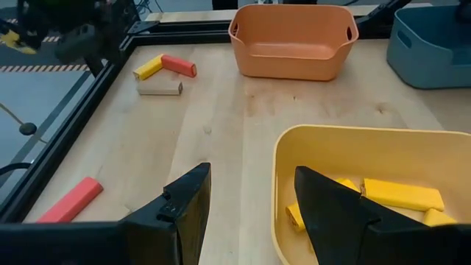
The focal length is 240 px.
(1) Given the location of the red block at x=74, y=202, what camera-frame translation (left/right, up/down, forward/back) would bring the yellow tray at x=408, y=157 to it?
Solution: 37cm to the left, 5cm down, 2cm forward
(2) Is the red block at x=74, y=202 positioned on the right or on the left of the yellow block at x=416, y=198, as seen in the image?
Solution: left
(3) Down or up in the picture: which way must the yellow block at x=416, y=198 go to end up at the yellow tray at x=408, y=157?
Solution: up
